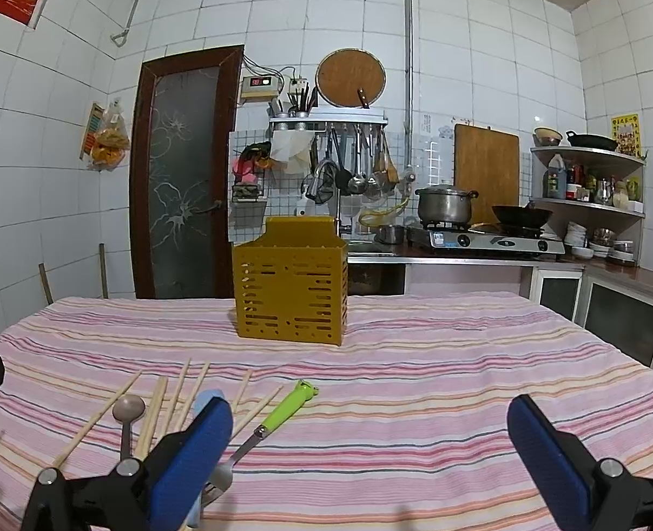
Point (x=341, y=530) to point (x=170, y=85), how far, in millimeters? Estimated: 2136 mm.
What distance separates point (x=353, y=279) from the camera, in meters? Depth: 1.300 m.
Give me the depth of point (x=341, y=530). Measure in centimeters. Its depth is about 15.0 cm.
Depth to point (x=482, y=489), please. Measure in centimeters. I'd estimate 16.9 cm.
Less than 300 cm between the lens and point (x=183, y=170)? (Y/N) Y
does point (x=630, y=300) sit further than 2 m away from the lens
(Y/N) N
